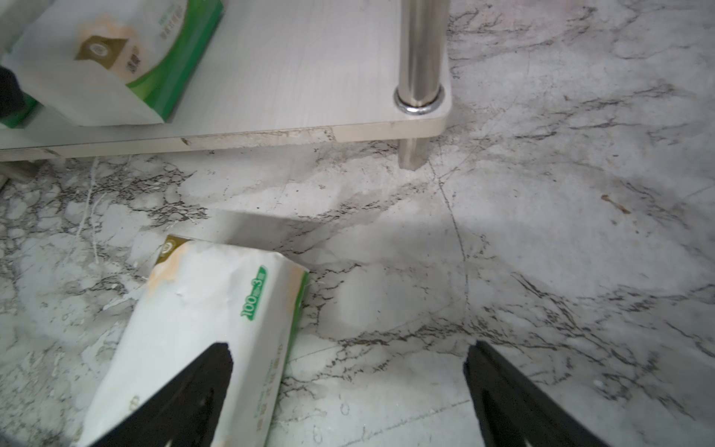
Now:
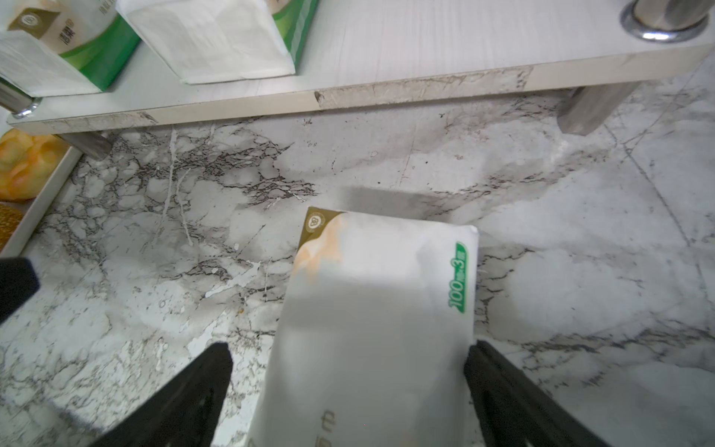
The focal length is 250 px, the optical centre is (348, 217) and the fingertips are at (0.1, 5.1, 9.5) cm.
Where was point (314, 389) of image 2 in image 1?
[131, 381]
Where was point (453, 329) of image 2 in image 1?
[239, 333]
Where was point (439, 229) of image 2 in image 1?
[253, 255]
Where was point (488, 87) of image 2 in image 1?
[310, 139]
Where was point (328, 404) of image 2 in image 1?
[137, 391]
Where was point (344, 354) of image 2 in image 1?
[158, 354]
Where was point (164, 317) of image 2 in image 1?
[65, 328]
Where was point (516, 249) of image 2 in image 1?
[348, 264]
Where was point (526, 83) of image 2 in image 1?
[335, 137]
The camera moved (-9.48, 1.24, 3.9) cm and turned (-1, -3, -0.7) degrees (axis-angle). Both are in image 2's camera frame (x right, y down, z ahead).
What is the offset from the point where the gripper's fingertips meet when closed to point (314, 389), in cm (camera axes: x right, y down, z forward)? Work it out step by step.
In image 1: (131, 381)
Lens distortion: small
Corrected for the turn = (131, 381) rotated by (1, 3, 0.7) degrees = (153, 366)
Parallax in x = 153 - 314 = -161 px
Pixels from centre = 153 - 348 = -195 px
Depth = (focal length · move right - pixels from centre · move ahead) / parallax = (250 · (-9.48) - (-195) · 3.9) / (-161) = (-2370 - (-760.5)) / (-161) = -1609.5 / (-161) = 10.0 cm
Right of the camera ≈ -1.3 cm
Down from the camera ≈ 6.4 cm
Offset = (right, down, depth) - fingertips = (-1.3, 6.4, 10.0) - (0.1, 5.1, 9.5) = (-1.4, 1.3, 0.5) cm
Between the fingers? maybe
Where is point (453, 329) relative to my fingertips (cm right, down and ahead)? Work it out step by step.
In image 1: (239, 333)
Lens distortion: small
Corrected for the turn = (239, 333) rotated by (1, 3, 0.7) degrees = (254, 324)
Parallax in x = 254 - 453 = -199 px
Pixels from centre = 254 - 348 = -94 px
Depth = (focal length · move right - pixels from centre · move ahead) / parallax = (250 · (-9.48) - (-94) · 3.9) / (-199) = (-2370 - (-366.6)) / (-199) = -2003.4 / (-199) = 10.1 cm
Right of the camera ≈ 4.2 cm
Down from the camera ≈ 4.2 cm
Offset = (right, down, depth) - fingertips = (4.2, 4.2, 10.1) - (0.1, 5.1, 9.5) = (4.1, -0.9, 0.6) cm
Between the fingers? maybe
